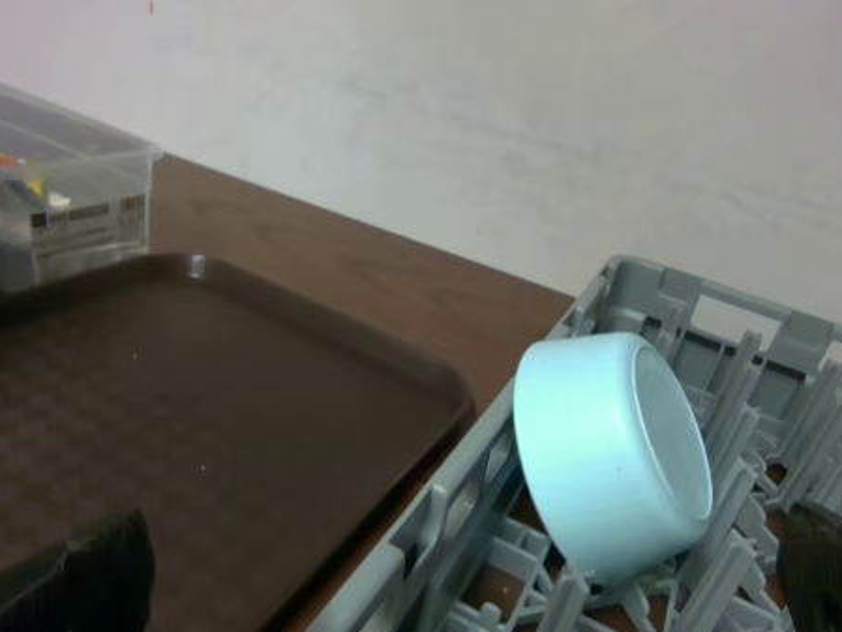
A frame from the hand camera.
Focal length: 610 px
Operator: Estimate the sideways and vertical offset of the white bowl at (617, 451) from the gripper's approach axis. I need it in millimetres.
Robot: The alignment correction needed for the white bowl at (617, 451) in the gripper's own frame is 58 millimetres to the right and 73 millimetres down.
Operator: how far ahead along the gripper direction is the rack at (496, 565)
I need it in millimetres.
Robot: The rack at (496, 565): 161 millimetres.
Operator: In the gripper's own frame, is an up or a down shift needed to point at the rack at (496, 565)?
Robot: In the tool frame, the vertical direction toward the rack at (496, 565) is down.
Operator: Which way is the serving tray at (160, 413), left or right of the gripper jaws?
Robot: The serving tray at (160, 413)? left.
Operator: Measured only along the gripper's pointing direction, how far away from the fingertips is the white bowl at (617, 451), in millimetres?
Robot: Estimated 132 millimetres.
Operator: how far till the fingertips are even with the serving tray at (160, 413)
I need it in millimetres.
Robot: Approx. 234 millimetres.
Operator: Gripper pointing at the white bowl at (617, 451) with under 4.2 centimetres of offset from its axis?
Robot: Nope
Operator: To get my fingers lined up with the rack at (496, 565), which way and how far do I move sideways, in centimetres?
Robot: 1.2 centimetres to the right, more or less.
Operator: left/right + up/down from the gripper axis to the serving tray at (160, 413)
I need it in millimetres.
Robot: It's 185 millimetres to the left and 120 millimetres down in the gripper's frame.
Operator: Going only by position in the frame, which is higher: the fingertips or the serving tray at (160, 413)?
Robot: The serving tray at (160, 413) is higher in the frame.
